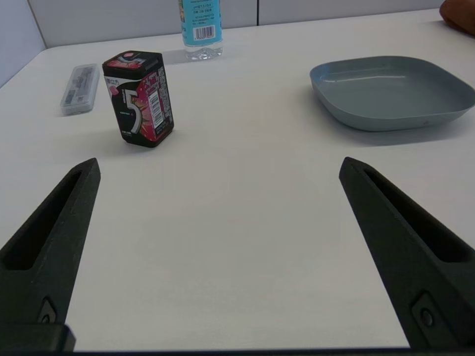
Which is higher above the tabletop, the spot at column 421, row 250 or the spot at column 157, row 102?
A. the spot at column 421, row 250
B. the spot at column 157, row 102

A. the spot at column 421, row 250

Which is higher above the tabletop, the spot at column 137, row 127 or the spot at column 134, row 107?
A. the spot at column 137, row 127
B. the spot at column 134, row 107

B. the spot at column 134, row 107

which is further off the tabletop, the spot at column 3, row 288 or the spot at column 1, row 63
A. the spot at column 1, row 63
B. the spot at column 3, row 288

B. the spot at column 3, row 288

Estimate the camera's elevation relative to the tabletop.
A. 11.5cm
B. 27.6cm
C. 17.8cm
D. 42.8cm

C. 17.8cm

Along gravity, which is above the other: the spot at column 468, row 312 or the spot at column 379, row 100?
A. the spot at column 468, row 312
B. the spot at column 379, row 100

A. the spot at column 468, row 312

